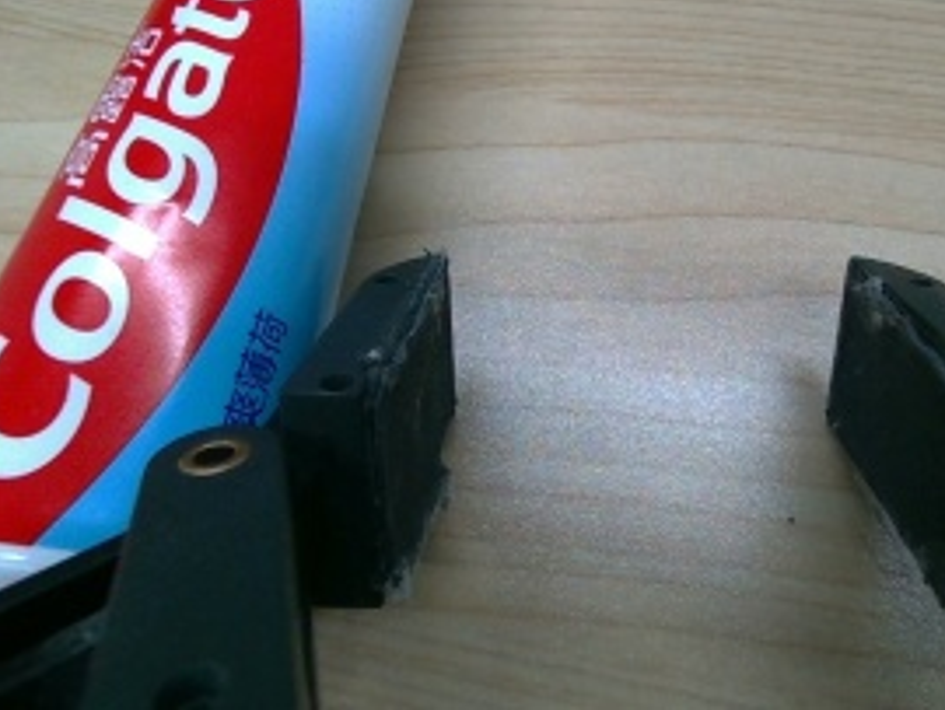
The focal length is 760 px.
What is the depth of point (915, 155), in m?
0.132
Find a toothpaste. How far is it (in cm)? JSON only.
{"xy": [166, 295], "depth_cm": 7.6}
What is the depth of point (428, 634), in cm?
9.4
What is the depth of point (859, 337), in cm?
8.8
